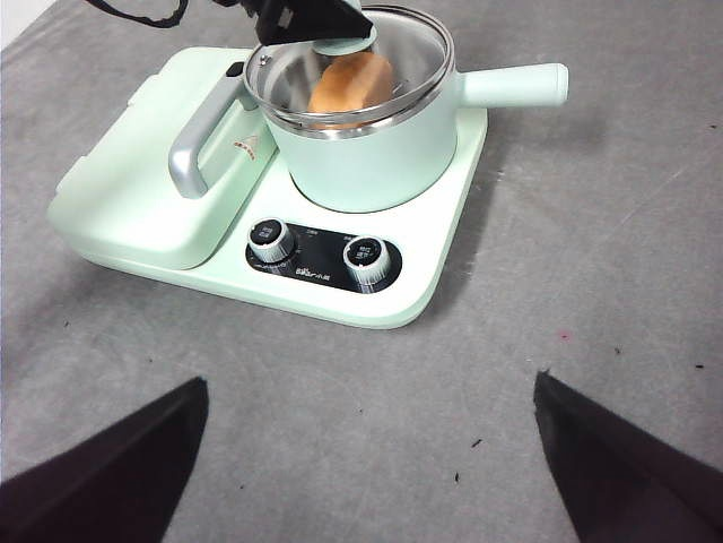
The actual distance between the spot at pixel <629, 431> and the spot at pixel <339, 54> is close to 13.9 inches.
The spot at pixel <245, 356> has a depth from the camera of 17.1 inches.
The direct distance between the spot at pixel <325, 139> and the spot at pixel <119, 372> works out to 10.9 inches.
